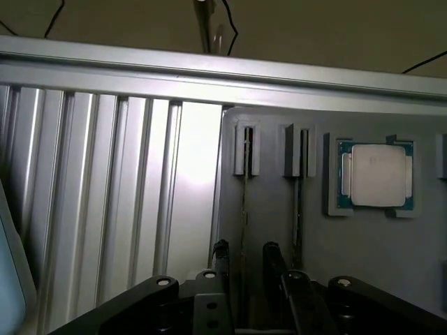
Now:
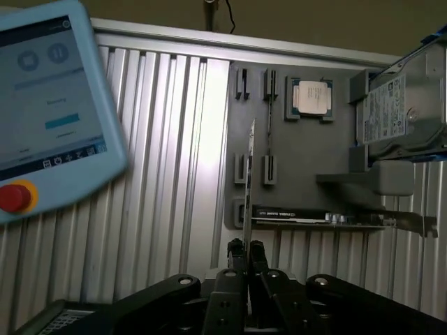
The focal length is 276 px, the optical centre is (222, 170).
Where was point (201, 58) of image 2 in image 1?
[172, 100]
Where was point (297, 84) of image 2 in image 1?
[348, 151]
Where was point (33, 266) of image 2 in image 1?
out of view
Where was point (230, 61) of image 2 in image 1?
[224, 106]
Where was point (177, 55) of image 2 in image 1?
[130, 96]
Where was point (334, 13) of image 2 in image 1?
[359, 12]
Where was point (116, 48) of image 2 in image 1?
[23, 87]
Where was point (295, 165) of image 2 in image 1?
hidden
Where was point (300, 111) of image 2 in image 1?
[355, 202]
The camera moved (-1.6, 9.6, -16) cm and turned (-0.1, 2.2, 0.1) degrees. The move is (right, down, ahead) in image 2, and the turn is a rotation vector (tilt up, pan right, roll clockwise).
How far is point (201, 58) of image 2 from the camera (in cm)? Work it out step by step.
Same point in image 1: (172, 100)
Lens distortion: small
Corrected for the turn = (172, 100) rotated by (0.1, -2.2, -0.1) degrees = (161, 99)
Parallax in y = 99 − 58 = 41 px
Pixels from centre = 99 − 170 = -71 px
Depth = (focal length × move down − pixels from centre × move ahead) / parallax = (276 × 9.6 − (-71) × (-16)) / 41 = (2649.6 − 1136) / 41 = 1513.6 / 41 = 36.9 cm
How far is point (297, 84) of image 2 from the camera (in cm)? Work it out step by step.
Same point in image 1: (348, 151)
Lens distortion: small
Corrected for the turn = (348, 151) rotated by (0.1, -2.2, -0.1) degrees = (335, 151)
Parallax in y = 151 − 84 = 67 px
Pixels from centre = 151 − 170 = -19 px
Depth = (focal length × move down − pixels from centre × move ahead) / parallax = (276 × 9.6 − (-19) × (-16)) / 67 = (2649.6 − 304) / 67 = 2345.6 / 67 = 35.0 cm
